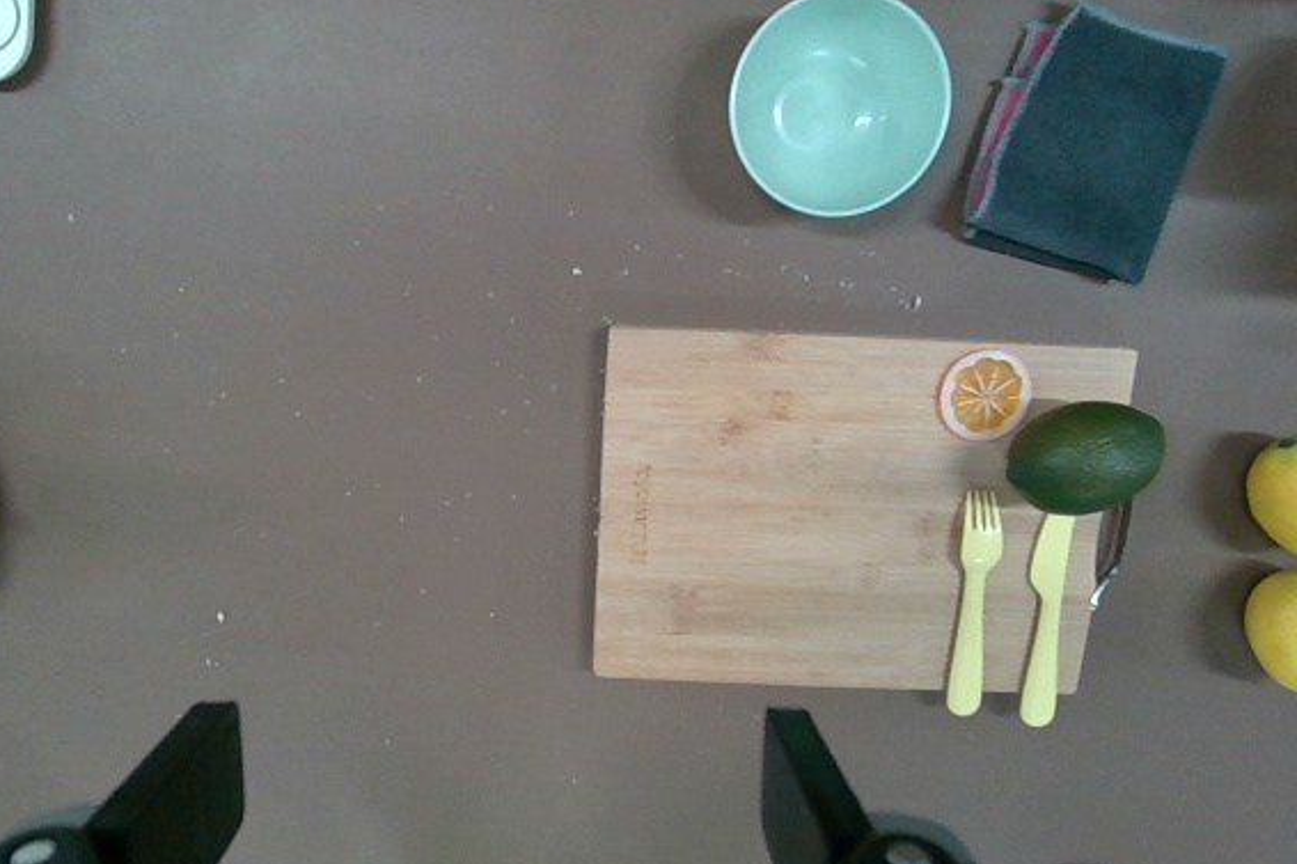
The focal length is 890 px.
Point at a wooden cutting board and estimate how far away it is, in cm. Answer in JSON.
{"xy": [784, 477], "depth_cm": 56.4}
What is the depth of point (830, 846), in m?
0.114
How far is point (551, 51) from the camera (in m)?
0.526
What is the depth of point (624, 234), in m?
0.547
